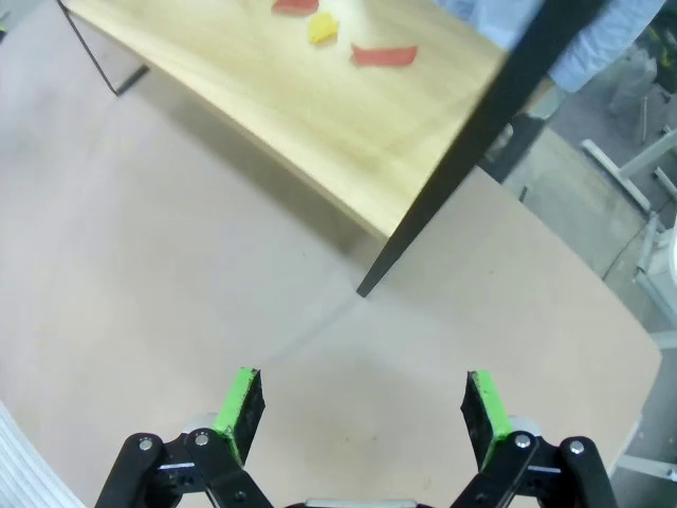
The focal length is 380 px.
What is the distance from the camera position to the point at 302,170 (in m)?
0.22

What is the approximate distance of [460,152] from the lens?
4.23 inches

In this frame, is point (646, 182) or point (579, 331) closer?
point (579, 331)

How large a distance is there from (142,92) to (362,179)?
0.36m

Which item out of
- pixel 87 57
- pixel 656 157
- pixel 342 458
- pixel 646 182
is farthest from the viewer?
pixel 646 182

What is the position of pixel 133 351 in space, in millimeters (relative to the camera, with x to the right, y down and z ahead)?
(-208, 91, 344)

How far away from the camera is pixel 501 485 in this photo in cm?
7.5

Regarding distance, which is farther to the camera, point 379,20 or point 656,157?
point 656,157

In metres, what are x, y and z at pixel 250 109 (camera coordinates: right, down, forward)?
(-0.056, -0.097, 0.226)

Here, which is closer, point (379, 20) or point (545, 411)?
point (379, 20)

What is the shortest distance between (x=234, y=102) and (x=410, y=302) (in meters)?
0.25

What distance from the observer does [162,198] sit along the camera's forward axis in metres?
0.38

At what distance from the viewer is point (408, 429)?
13.66 inches

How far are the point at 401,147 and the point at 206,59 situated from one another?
15.0 cm

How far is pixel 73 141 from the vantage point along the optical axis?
1.268 ft

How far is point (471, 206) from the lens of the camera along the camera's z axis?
40.1cm

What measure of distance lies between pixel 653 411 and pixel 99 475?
2.04 meters

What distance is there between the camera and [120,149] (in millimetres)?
388

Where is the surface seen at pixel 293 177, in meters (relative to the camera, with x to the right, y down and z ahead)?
(-0.046, -0.090, 0.393)

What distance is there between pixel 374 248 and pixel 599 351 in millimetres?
302

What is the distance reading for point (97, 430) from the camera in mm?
322

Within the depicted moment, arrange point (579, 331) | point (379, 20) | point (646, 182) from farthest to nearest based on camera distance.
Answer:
point (646, 182), point (579, 331), point (379, 20)

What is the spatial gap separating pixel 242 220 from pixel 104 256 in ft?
0.53
